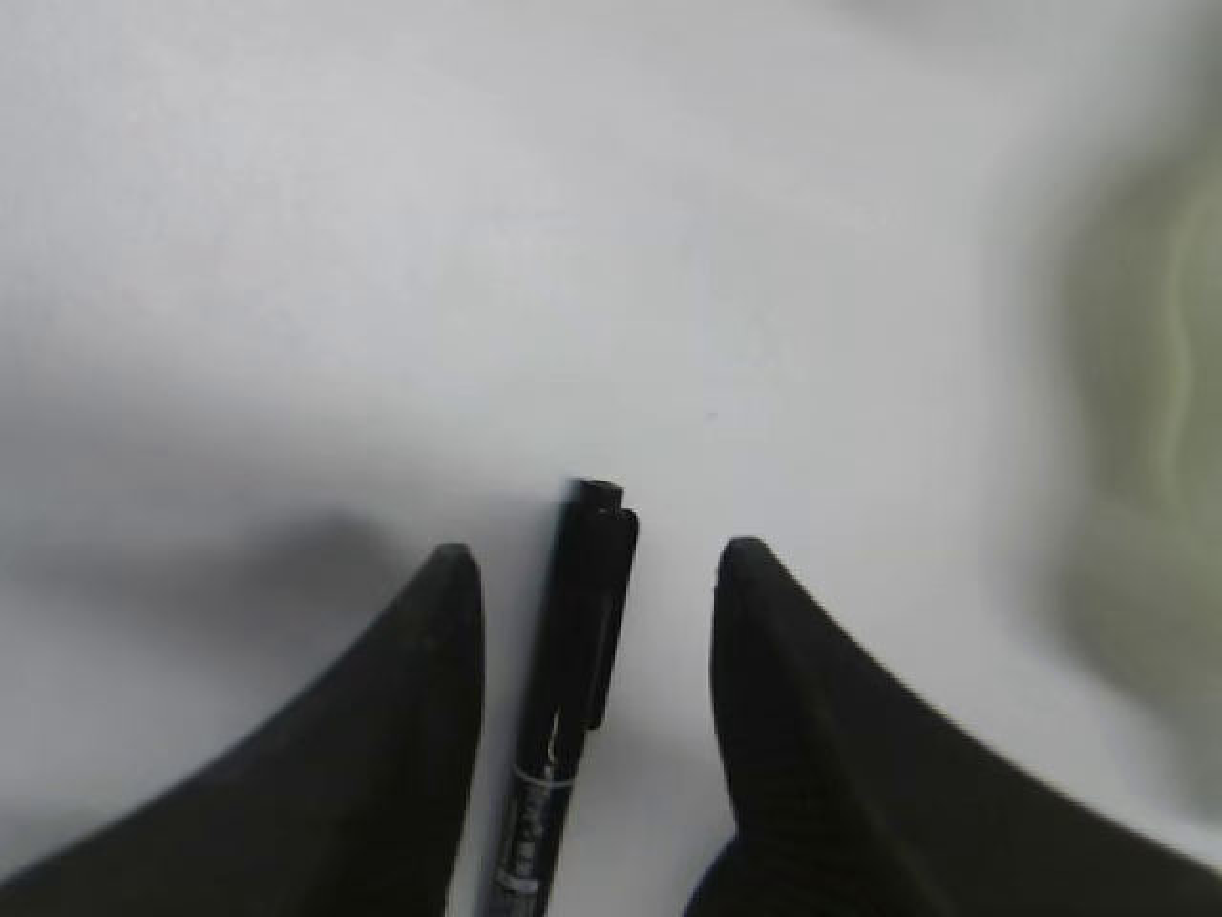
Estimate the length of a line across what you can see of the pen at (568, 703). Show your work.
Real size ≈ 1.4 cm
Edge pixels: (524, 695), (603, 710)
Size in pixels = √((603 − 524)² + (710 − 695)²) = 80 px
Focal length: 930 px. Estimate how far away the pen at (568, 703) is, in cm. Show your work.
Distance = focal length × real size / size in pixels = 930 × 1.4 / 80 = 16.3 cm
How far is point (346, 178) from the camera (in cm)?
14.3
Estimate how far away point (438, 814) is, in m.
0.094
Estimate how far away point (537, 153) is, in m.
0.152
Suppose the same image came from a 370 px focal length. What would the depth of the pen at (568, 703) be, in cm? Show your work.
Distance = focal length × real size / size in pixels = 370 × 1.4 / 80 = 6.5 cm
